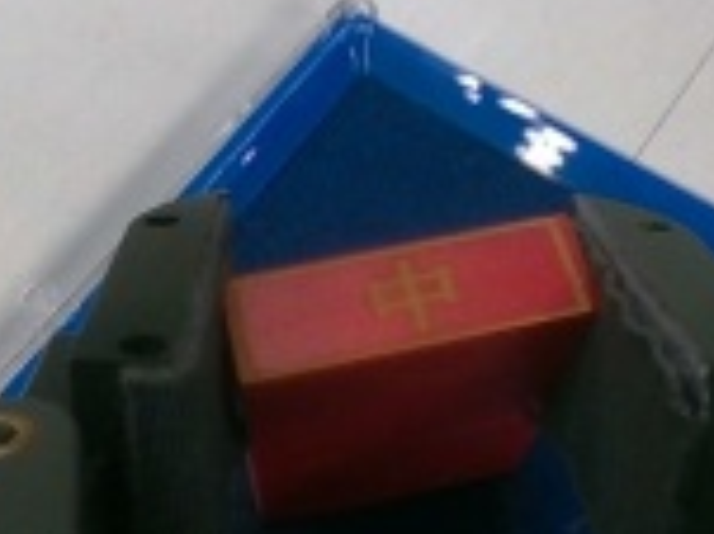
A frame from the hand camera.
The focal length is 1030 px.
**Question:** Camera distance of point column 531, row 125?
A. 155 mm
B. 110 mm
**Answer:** A

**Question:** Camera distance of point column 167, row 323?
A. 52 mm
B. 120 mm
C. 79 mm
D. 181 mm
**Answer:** C

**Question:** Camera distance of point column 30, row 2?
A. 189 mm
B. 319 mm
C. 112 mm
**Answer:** A

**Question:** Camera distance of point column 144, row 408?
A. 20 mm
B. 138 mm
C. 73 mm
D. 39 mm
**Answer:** C

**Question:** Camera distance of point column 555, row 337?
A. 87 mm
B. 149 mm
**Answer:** A

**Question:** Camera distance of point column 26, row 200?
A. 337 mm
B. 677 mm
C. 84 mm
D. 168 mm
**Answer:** D

